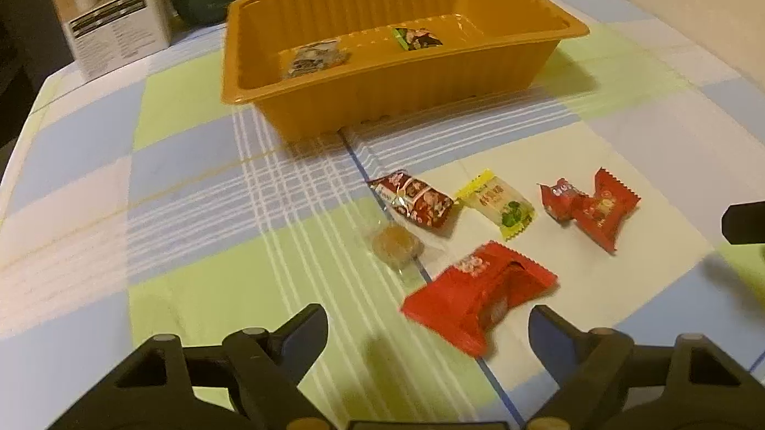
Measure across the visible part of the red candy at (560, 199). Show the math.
Actual span ≈ 2.4 cm
Endpoints: (541, 184), (573, 209)
Span in the image = √((573 - 541)² + (209 - 184)²) = 41 px
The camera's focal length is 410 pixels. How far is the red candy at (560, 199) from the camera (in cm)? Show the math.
Distance from the camera = focal length · actual span / span in the image = 410 · 2.4 / 41 = 24.0 cm
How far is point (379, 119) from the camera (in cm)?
30.5
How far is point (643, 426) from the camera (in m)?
0.056
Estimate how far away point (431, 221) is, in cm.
22.7
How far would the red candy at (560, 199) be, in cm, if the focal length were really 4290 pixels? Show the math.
Distance from the camera = focal length · actual span / span in the image = 4290 · 2.4 / 41 = 251.1 cm
